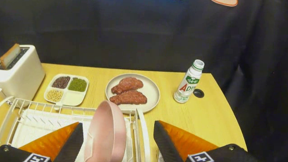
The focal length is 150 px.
What's the camera depth reading for the spot at (102, 20)? (Unit: millimetres) Leave out the unit.
523

How much distance separates the camera from the dish at (151, 94)? (Unit: millimetres) Leave out the unit.
577

Depth reading at the spot at (4, 28)? (Unit: millimetres) Leave out the unit.
423

Is the spot at (209, 42) further back in the scene than the bottle at (188, 81)?
yes

From where the camera is, is the spot at (32, 29) the more distant one compared to the spot at (10, 111)?
yes

distance from camera to the spot at (137, 0)? (Unit: millimetres) Leave out the unit.
477

